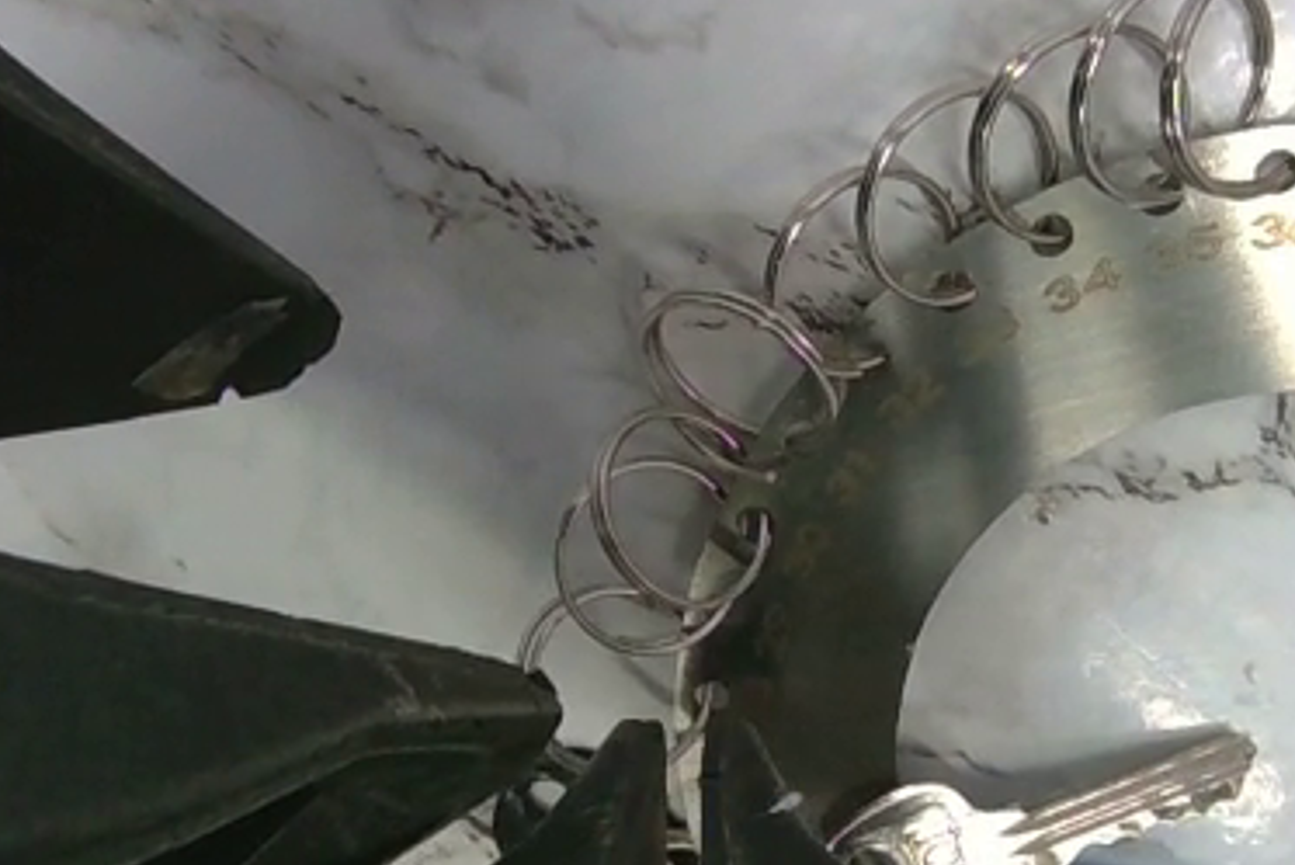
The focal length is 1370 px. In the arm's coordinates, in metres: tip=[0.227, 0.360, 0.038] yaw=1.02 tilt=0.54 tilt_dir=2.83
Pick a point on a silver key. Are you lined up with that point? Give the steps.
Silver key: pixel (973, 863)
Spot straight below the gripper: (707, 690)
Offset right in the image ≈ 0.033 m
Offset up in the image ≈ -0.021 m
Image right, in the arm's axes = (cos(yaw), sin(yaw)) = (cos(1.02), sin(1.02)) = (0.523, 0.852)
Image up, in the arm's axes = (-sin(yaw), cos(yaw)) = (-0.852, 0.523)
Move = offset right × image right + offset up × image up = 0.033 × (0.523, 0.852) + (-0.021) × (-0.852, 0.523) = (0.035, 0.017) m
Target = tip + move = (0.227, 0.360) + (0.035, 0.017) = (0.262, 0.377) m
Length of the move = √(0.035² + 0.017²) = 0.039 m
Lined up (within 0.02 m)? 0.039 ≥ 0.02, so no
